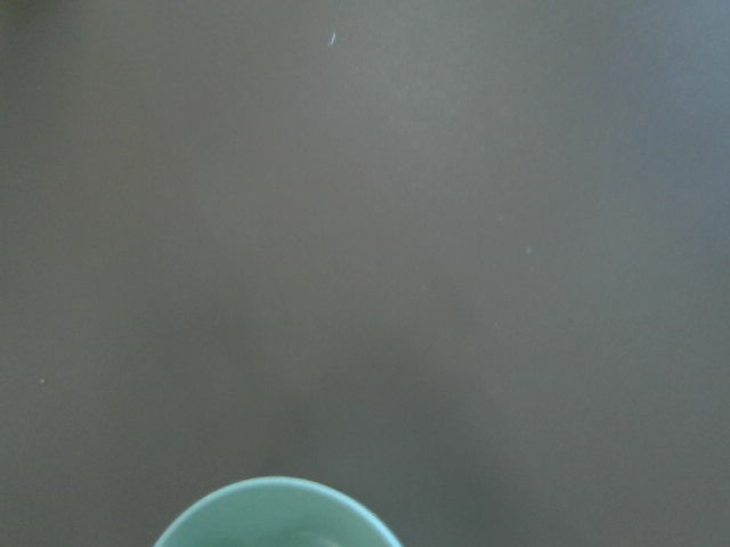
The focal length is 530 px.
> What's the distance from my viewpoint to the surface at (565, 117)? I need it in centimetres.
29.2 cm
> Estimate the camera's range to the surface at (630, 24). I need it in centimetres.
29.9 cm
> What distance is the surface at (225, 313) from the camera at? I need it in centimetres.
30.4 cm
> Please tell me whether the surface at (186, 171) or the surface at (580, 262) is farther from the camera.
the surface at (186, 171)
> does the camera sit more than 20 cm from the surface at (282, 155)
yes
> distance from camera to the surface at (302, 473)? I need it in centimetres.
27.3 cm
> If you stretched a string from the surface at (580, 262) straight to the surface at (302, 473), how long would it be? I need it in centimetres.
17.9 cm
